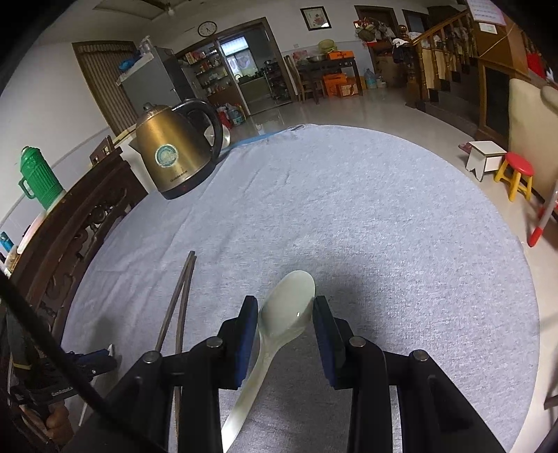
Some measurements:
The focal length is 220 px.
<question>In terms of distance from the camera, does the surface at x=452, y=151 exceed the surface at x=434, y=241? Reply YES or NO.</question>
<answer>YES</answer>
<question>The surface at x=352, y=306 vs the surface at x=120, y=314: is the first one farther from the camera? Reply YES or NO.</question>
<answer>NO</answer>
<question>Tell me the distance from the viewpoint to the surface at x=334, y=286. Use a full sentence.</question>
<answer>The distance from the camera to the surface at x=334, y=286 is 186 millimeters.</answer>
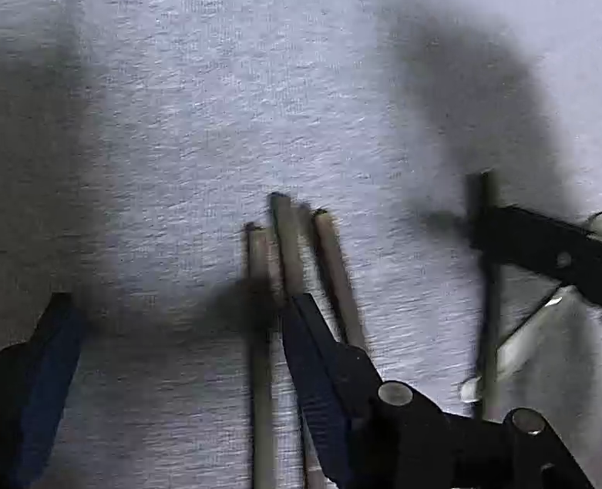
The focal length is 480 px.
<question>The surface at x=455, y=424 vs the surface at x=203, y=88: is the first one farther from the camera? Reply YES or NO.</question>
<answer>NO</answer>
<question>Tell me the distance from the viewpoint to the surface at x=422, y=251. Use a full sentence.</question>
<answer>The distance from the camera to the surface at x=422, y=251 is 168 millimeters.</answer>
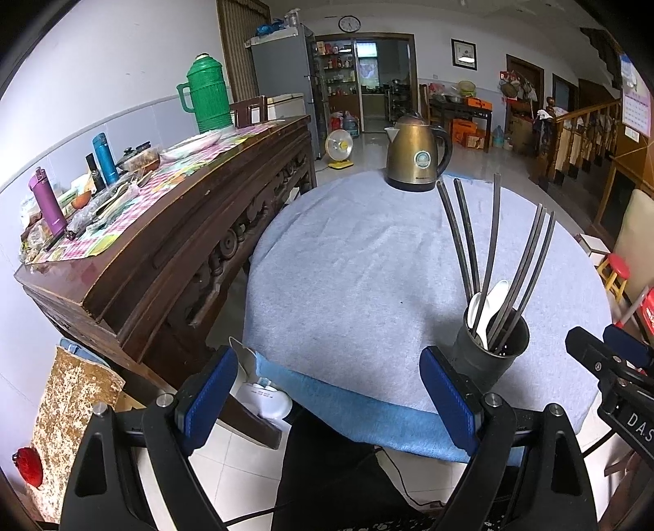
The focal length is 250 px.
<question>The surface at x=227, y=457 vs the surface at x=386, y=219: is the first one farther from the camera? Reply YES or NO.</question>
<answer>YES</answer>
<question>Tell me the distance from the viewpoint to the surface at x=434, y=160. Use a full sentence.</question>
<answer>The distance from the camera to the surface at x=434, y=160 is 619 millimeters.</answer>
